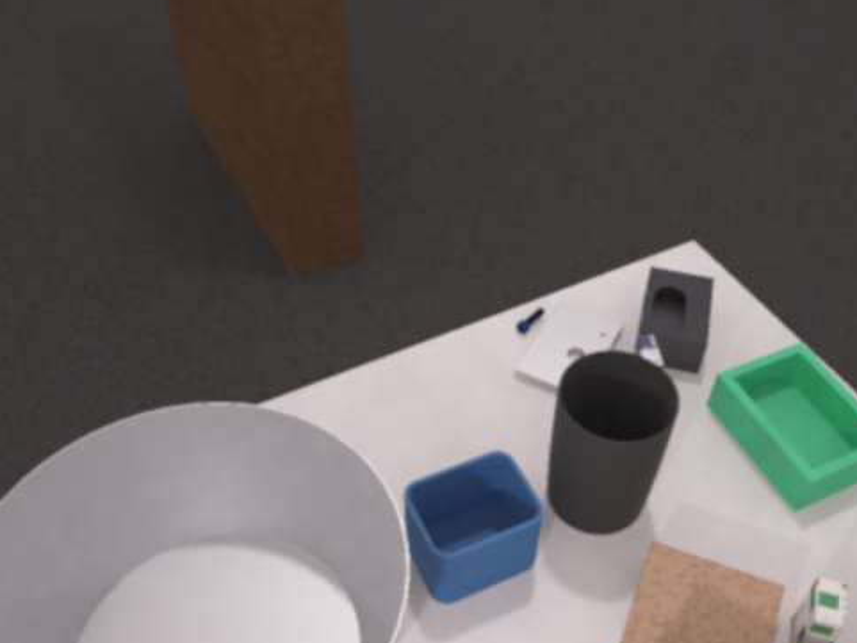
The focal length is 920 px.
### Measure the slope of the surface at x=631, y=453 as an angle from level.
Around 90 deg.

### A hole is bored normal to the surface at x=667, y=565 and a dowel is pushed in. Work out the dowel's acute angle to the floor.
Around 69 deg.

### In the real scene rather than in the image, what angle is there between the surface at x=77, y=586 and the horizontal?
Around 66 deg.

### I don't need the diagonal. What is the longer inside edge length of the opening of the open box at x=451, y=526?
Around 0.077m.

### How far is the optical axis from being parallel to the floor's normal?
Around 45 deg.

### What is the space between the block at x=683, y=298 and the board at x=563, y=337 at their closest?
Around 0.014m.

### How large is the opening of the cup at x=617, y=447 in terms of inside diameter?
Around 0.081m.

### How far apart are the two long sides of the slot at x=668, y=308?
Around 0.029m.

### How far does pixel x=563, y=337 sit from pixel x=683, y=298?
Around 0.113m.

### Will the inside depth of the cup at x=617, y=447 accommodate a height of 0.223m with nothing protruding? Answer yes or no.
No.

